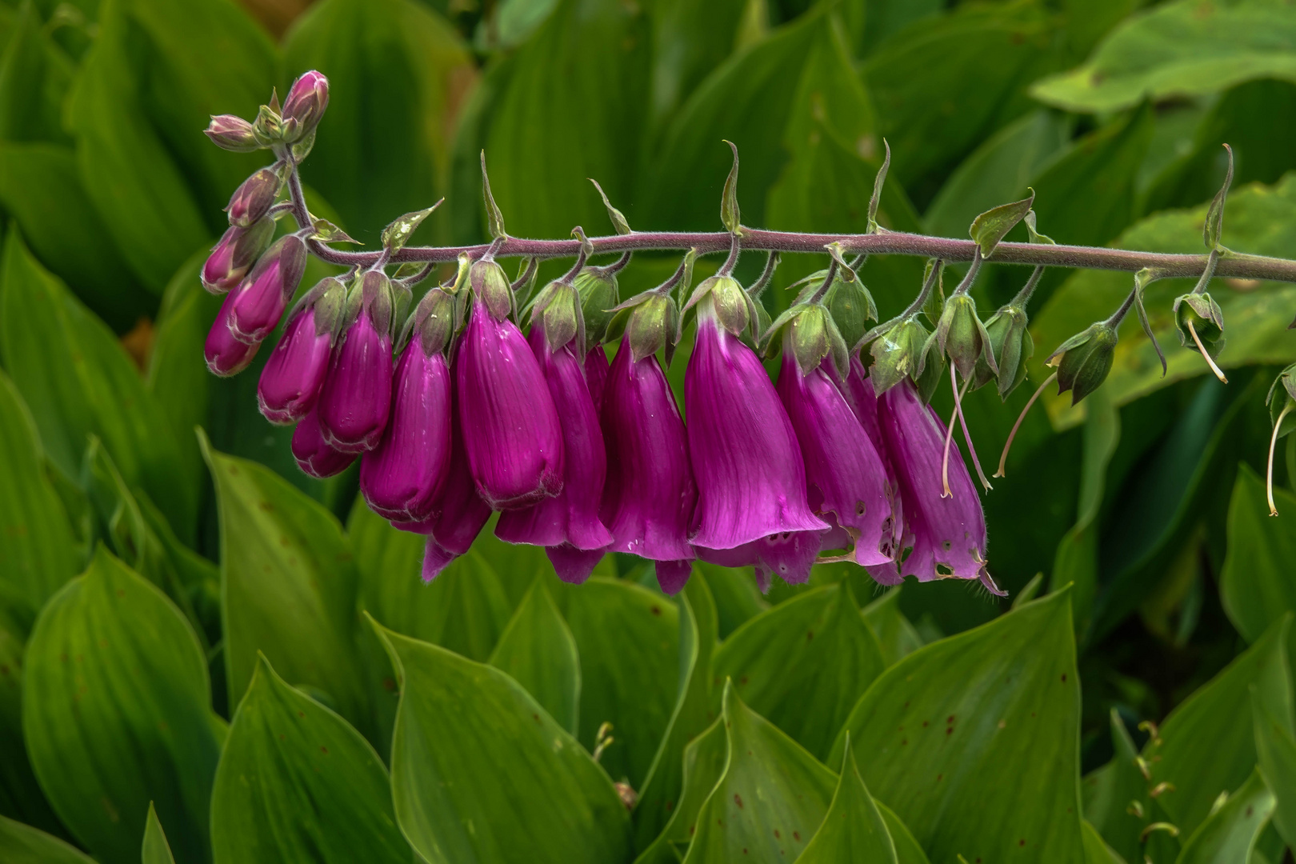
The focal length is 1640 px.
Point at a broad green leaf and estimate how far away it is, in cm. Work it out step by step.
Location: (286, 586)
Endpoints: (204, 438), (362, 728)
Apparent size = √((362 - 204)² + (728 - 438)²) = 330 px
Physical size ≈ 8.1 cm
Distance from the camera = focal length × physical size / apparent size = 1640 × 8.1 / 330 = 40.3 cm
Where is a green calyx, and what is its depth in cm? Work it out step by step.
Location: (963, 336)
Endpoints: (950, 297), (975, 368)
Apparent size = √((975 - 950)² + (368 - 297)²) = 75 px
Physical size ≈ 1.2 cm
Distance from the camera = focal length × physical size / apparent size = 1640 × 1.2 / 75 = 26.2 cm
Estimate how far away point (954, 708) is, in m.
0.34
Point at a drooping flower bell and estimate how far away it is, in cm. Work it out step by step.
Location: (742, 445)
Endpoints: (708, 282), (786, 579)
Apparent size = √((786 - 708)² + (579 - 282)²) = 307 px
Physical size ≈ 5.1 cm
Distance from the camera = focal length × physical size / apparent size = 1640 × 5.1 / 307 = 27.2 cm
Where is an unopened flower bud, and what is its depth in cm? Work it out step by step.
Location: (361, 370)
Endpoints: (347, 451), (376, 271)
Apparent size = √((376 - 347)² + (451 - 271)²) = 182 px
Physical size ≈ 2.9 cm
Distance from the camera = focal length × physical size / apparent size = 1640 × 2.9 / 182 = 26.1 cm
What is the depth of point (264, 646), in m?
0.39
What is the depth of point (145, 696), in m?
0.38
